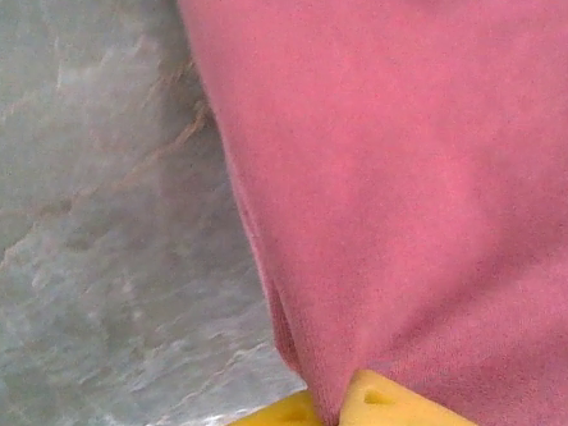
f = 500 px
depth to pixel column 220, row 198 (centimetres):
18.7
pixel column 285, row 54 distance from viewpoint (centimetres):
18.5
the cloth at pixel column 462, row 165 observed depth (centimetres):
19.7
